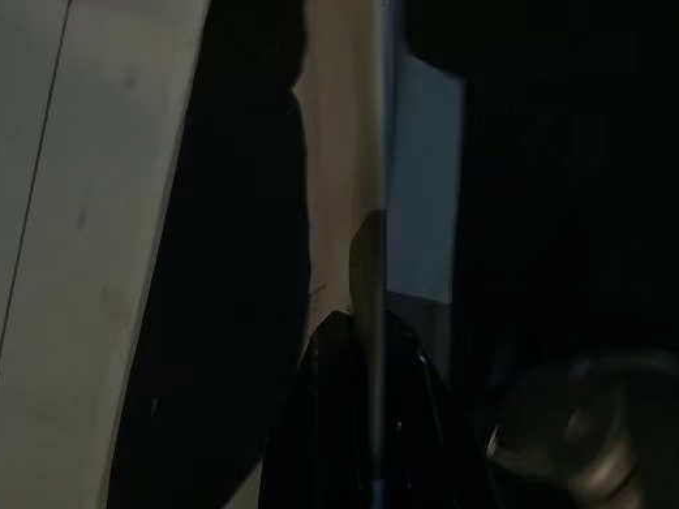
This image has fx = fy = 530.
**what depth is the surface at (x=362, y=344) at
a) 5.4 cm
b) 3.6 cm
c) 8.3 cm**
c

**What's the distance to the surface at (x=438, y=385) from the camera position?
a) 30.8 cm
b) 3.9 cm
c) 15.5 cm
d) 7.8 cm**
d

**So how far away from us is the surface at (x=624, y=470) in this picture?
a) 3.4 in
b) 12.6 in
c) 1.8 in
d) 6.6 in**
b

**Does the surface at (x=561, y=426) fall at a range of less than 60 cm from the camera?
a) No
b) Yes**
b

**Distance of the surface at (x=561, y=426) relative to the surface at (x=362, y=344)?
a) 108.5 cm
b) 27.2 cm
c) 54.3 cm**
b

